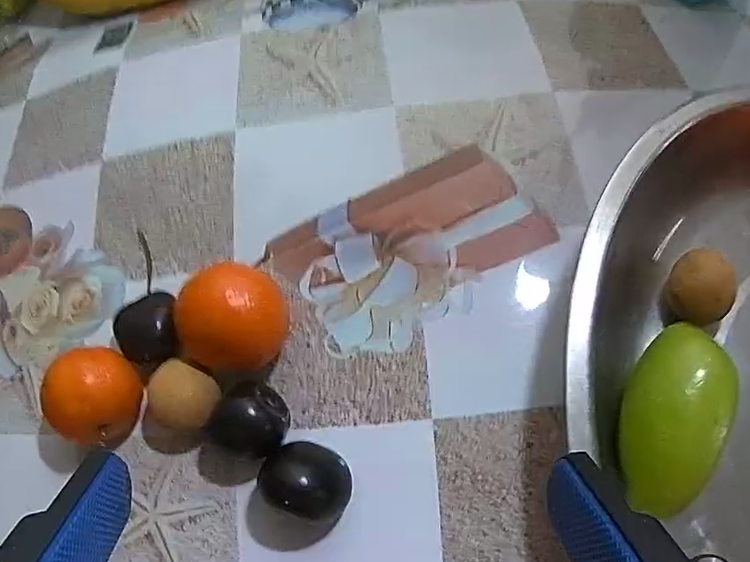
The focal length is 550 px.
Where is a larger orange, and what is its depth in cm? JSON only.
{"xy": [232, 315], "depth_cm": 16.1}
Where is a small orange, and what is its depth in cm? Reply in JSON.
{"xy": [90, 395], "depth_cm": 16.3}
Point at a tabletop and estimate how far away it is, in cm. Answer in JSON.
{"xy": [425, 67], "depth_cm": 21.4}
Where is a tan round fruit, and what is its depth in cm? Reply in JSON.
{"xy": [182, 395], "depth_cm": 16.8}
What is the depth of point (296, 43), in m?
0.232
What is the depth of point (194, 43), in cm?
24.4
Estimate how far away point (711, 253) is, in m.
0.149
